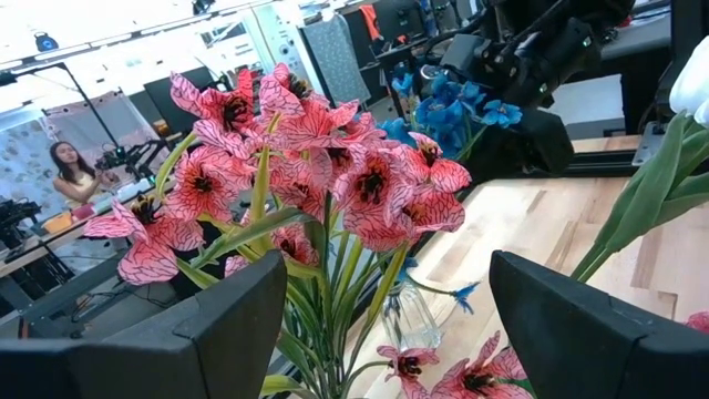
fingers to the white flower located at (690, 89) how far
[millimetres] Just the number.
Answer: 213
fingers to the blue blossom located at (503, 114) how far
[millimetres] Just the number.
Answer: 228
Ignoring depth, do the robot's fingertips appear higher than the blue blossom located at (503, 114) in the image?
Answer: no
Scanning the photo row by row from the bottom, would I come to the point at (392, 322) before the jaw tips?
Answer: yes
